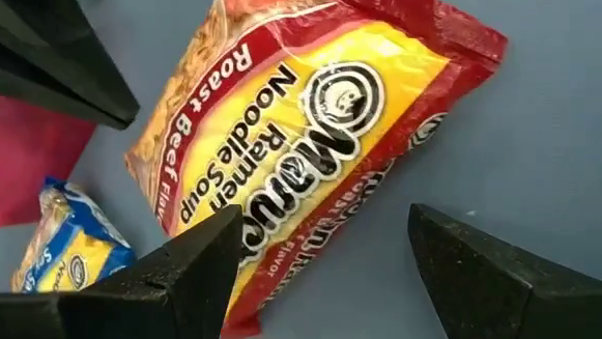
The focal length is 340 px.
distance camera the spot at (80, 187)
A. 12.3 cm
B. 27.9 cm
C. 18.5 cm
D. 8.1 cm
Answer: B.
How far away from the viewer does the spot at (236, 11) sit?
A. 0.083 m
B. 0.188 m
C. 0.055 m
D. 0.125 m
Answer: D.
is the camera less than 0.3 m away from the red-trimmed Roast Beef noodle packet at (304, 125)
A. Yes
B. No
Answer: A.
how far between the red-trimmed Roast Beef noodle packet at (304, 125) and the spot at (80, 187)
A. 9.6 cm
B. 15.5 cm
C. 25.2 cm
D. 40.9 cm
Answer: C.
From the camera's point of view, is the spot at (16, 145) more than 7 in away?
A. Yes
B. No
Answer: A.
